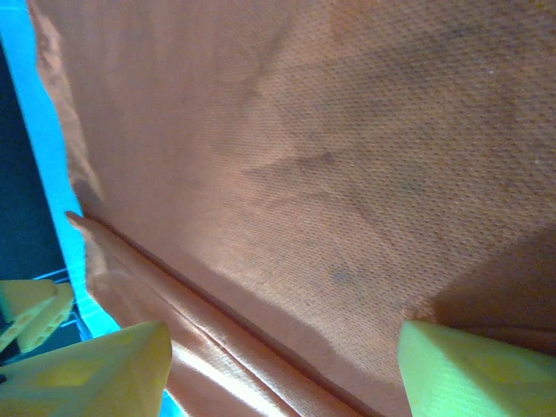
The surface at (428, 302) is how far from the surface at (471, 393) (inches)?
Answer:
1.3 inches or so.
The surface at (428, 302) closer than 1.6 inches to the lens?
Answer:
no
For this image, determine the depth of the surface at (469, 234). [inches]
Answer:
That's 3.1 inches.
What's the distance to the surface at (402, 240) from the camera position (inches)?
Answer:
3.6 inches.
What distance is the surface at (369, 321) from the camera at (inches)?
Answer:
It's roughly 4.2 inches from the lens.
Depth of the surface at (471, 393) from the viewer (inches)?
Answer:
That's 2.3 inches.
